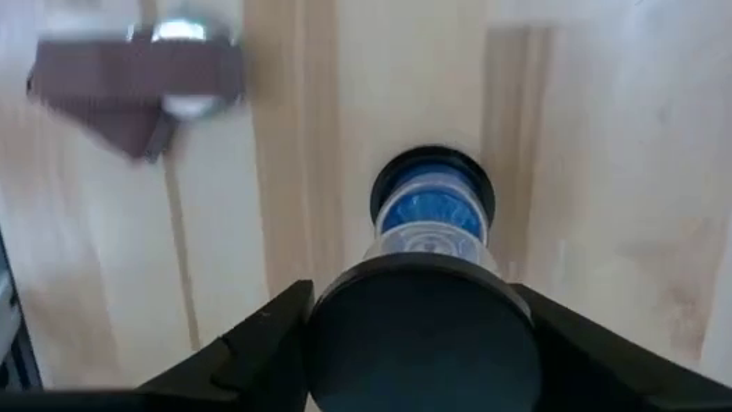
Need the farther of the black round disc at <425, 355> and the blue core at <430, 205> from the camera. The blue core
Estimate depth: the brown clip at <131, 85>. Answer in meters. 0.165 meters
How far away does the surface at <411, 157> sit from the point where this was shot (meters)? 0.168 meters
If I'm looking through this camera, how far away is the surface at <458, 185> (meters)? 0.150 meters
